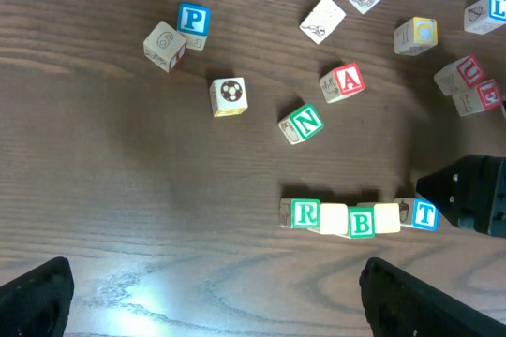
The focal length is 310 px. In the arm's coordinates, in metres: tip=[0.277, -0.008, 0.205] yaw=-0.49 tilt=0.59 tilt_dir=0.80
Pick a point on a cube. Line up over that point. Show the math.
Cube: pixel (416, 36)
Going straight down, the gripper lands at: (172, 224)
Error right in the picture ≈ 0.261 m
Error up in the picture ≈ 0.210 m
Picture right, in the arm's axes = (cos(yaw), sin(yaw)) = (cos(-0.49), sin(-0.49)) = (0.882, -0.471)
Picture up, in the arm's axes = (-sin(yaw), cos(yaw)) = (0.471, 0.882)
Move = error right × picture right + error up × picture up = 0.261 × (0.882, -0.471) + 0.210 × (0.471, 0.882) = (0.329, 0.062) m
Goal = tip + move = (0.277, -0.008) + (0.329, 0.062) = (0.606, 0.054) m
Length of the move = √(0.329² + 0.062²) = 0.335 m
Lined up already (within 0.02 m)? 0.335 ≥ 0.02, so no
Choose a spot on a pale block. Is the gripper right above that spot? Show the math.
Pale block: pixel (227, 89)
Going straight down, the gripper lands at: (172, 224)
Error right in the picture ≈ 0.046 m
Error up in the picture ≈ 0.132 m
Picture right, in the arm's axes = (cos(yaw), sin(yaw)) = (cos(-0.49), sin(-0.49)) = (0.882, -0.471)
Picture up, in the arm's axes = (-sin(yaw), cos(yaw)) = (0.471, 0.882)
Move = error right × picture right + error up × picture up = 0.046 × (0.882, -0.471) + 0.132 × (0.471, 0.882) = (0.103, 0.095) m
Goal = tip + move = (0.277, -0.008) + (0.103, 0.095) = (0.380, 0.087) m
Length of the move = √(0.103² + 0.095²) = 0.140 m
Lined up (within 0.02 m)? 0.140 ≥ 0.02, so no
